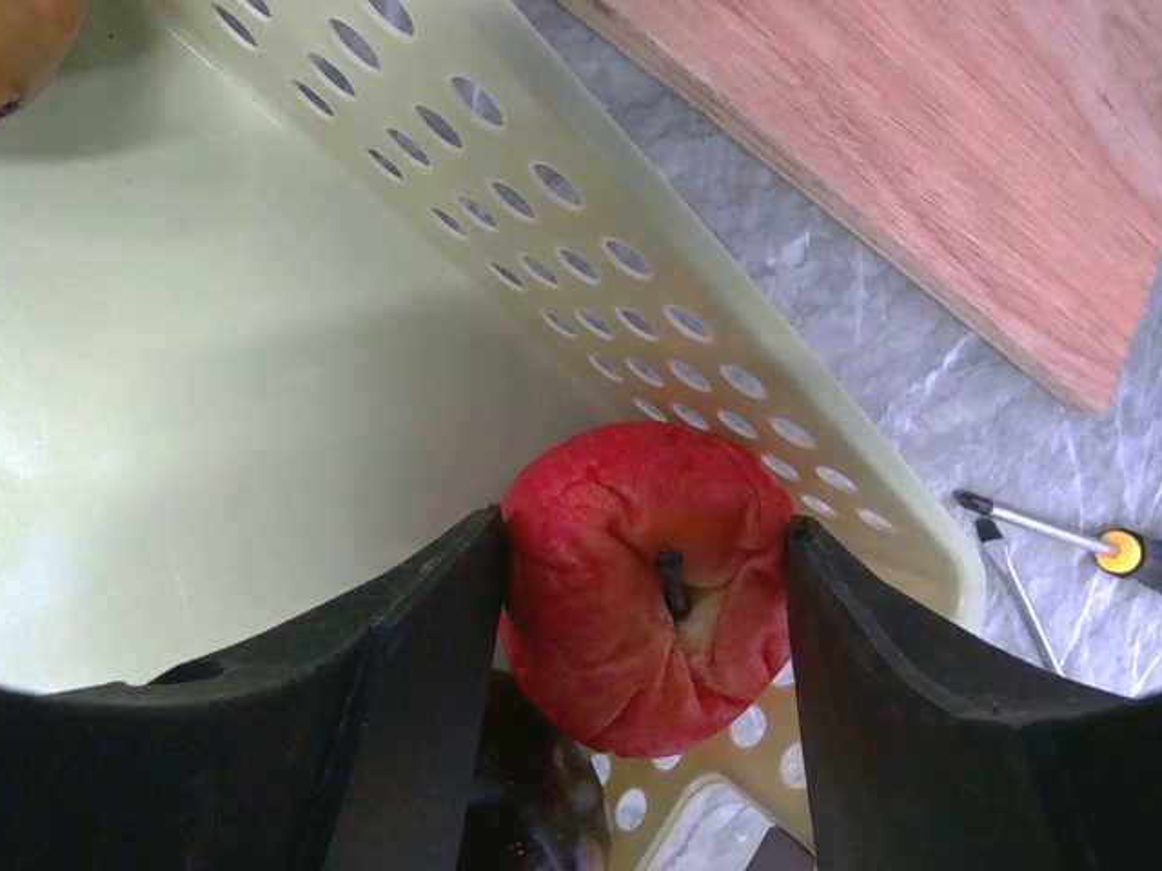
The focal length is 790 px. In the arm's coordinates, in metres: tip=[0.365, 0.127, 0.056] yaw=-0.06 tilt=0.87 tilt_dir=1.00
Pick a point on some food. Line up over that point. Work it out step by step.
Food: pixel (645, 508)
Where the gripper would land: (643, 530)
Gap right in the image ≈ -0.006 m
Gap up in the image ≈ 0.008 m
Image right, in the arm's axes = (cos(yaw), sin(yaw)) = (cos(-0.06), sin(-0.06)) = (0.998, -0.060)
Image up, in the arm's axes = (-sin(yaw), cos(yaw)) = (0.060, 0.998)
Move = gap right × image right + gap up × image up = -0.006 × (0.998, -0.060) + 0.008 × (0.060, 0.998) = (-0.006, 0.008) m
Goal = tip + move = (0.365, 0.127) + (-0.006, 0.008) = (0.359, 0.135) m
Distance to move = √((-0.006)² + 0.008²) = 0.010 m
Already lined up (within 0.02 m)? 0.010 < 0.02, so yes
